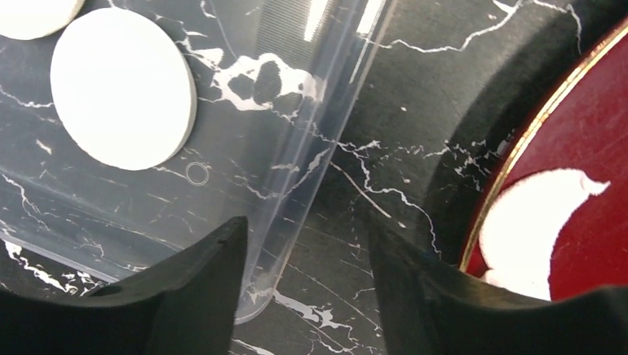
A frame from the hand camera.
Give me the direct distance from pixel column 215, row 238 to pixel column 230, row 279. I need it in centimeters. Leave out the unit.
1.6

I'm wondering how far pixel column 187, row 163 is from pixel column 431, row 316. I need it in centimeters. Leave out the unit.
12.2

Depth of pixel column 187, row 163 from the viewer in centimeters? Leave out the unit.
15.7

Is pixel column 311, row 88 further away from the camera than pixel column 431, row 316? (yes/no)
Yes.

Distance of pixel column 215, row 238 from the lens in centimeters? Leave out the unit.
11.6

What distance is pixel column 349, row 260 from the camera at in centimeters? Leave out the unit.
16.2

